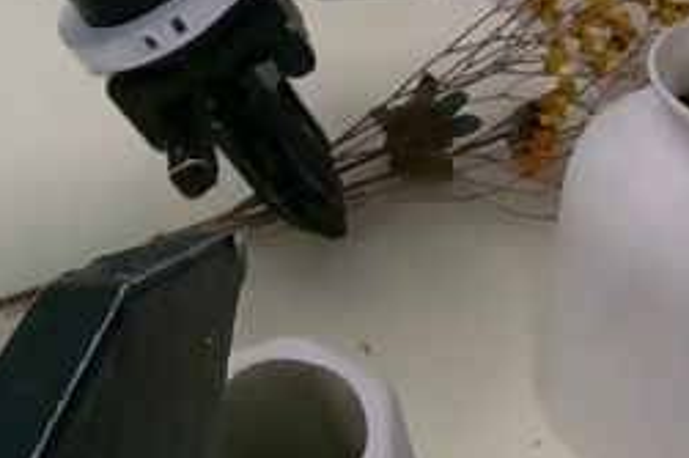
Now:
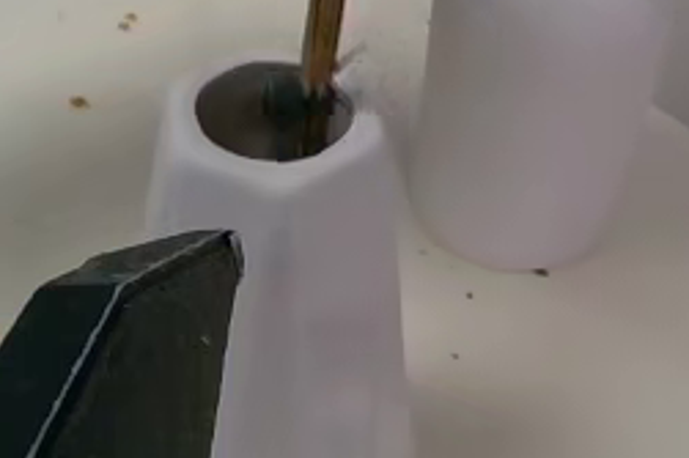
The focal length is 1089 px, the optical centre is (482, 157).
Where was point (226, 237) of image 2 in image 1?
on the gripper
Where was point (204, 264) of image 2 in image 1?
on the gripper
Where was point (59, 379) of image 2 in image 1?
on the gripper
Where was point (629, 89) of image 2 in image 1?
out of view
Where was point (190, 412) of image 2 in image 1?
on the gripper
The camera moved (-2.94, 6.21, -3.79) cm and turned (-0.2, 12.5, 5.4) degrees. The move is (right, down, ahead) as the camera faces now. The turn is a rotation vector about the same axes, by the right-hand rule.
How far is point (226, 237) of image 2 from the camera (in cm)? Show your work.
Match in image 1: it moves with the camera, so can't triangulate
Depth by eye: about 10.6 cm
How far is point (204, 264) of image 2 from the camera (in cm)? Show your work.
Match in image 1: it moves with the camera, so can't triangulate
Depth by eye: about 9.7 cm
